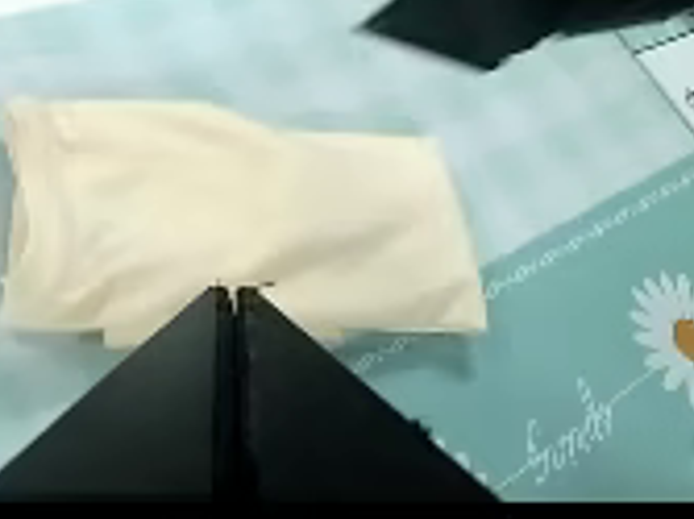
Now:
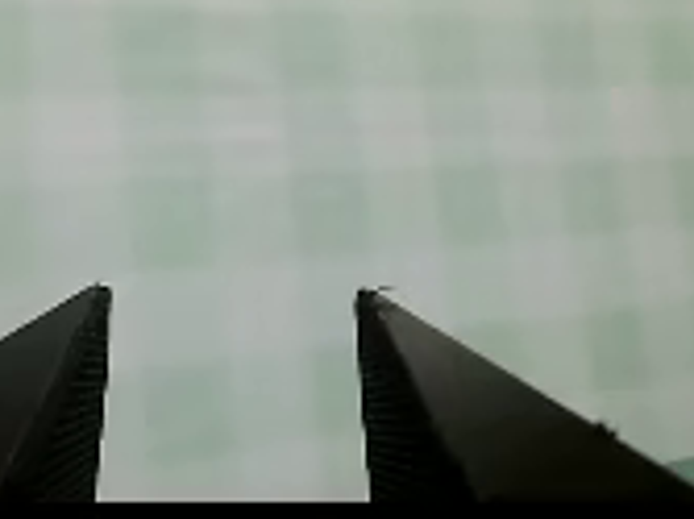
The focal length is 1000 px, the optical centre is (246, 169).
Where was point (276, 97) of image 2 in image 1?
out of view
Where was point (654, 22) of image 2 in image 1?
[165, 78]
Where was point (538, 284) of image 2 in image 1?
[119, 303]
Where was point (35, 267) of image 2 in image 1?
out of view
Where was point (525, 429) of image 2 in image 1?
on the gripper
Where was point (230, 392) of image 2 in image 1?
out of view
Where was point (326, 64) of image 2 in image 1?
out of view
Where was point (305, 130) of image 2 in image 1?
out of view
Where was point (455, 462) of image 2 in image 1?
on the gripper
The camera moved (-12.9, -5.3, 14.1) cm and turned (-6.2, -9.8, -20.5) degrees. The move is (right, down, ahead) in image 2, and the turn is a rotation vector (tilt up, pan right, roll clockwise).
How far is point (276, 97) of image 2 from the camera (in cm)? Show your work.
Match in image 1: out of view, so can't triangulate
Estimated depth ≈ 45.9 cm
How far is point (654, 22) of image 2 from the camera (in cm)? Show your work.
Match in image 1: (165, 78)
Lens distortion: small
Corrected for the turn = (165, 78) rotated by (6.2, 9.8, 20.5) degrees = (390, -24)
Parallax in x = 390 − 654 = -264 px
Pixels from centre = 390 − 246 = 144 px
Depth = (focal length × move right − pixels from centre × move ahead) ÷ parallax = (1000 × (-12.9) − 144 × 14.1) ÷ (-264) = (-12900 − 2030.4) ÷ (-264) = -14930.4 ÷ (-264) = 56.6 cm
